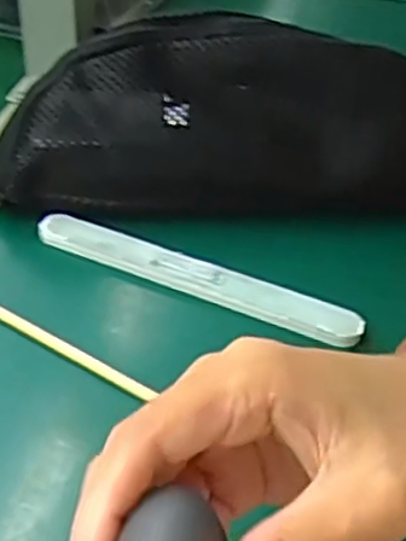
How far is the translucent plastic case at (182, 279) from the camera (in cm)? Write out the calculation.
Edges: (38, 225), (363, 334)
Physical size ≈ 17.5 cm
Apparent size = √((363 - 38)² + (334 - 225)²) = 343 px
Focal length ≈ 790 px
Depth = focal length × physical size / apparent size = 790 × 17.5 / 343 = 40.3 cm
